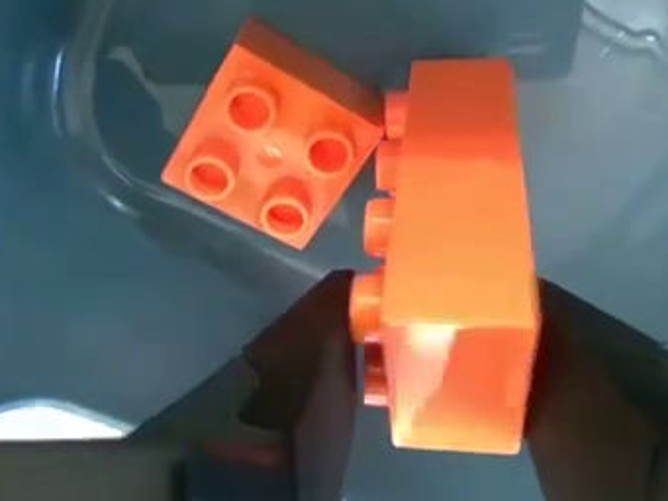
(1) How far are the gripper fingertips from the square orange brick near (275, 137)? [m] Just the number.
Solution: 0.042
